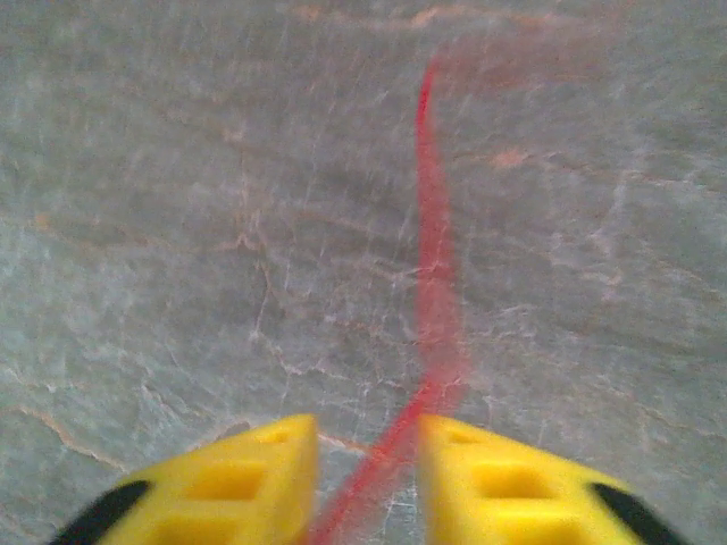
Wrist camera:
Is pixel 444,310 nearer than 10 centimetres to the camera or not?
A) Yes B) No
B) No

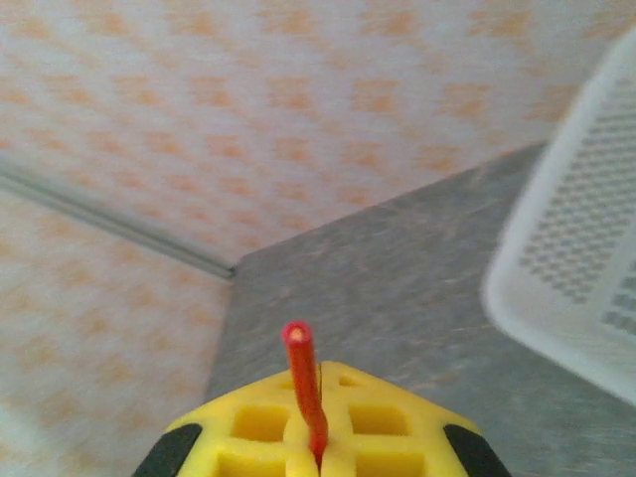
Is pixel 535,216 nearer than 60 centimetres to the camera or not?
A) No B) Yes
B) Yes

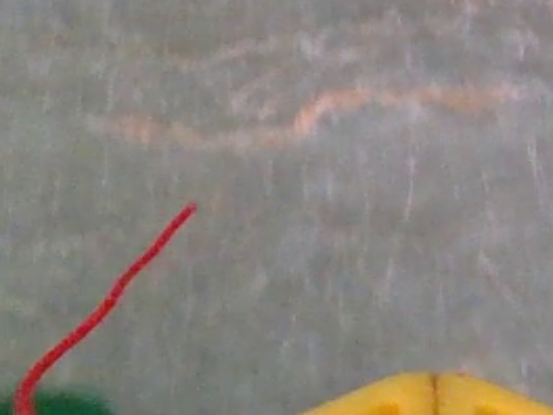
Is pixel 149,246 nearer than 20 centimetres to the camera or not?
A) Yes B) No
B) No

